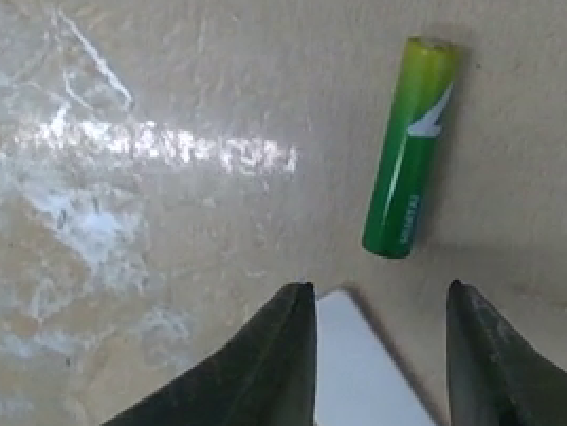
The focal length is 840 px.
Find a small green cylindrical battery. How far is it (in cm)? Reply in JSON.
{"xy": [428, 64], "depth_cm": 15.4}
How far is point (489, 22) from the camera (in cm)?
15.7
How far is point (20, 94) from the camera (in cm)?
17.7
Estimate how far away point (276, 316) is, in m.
0.125
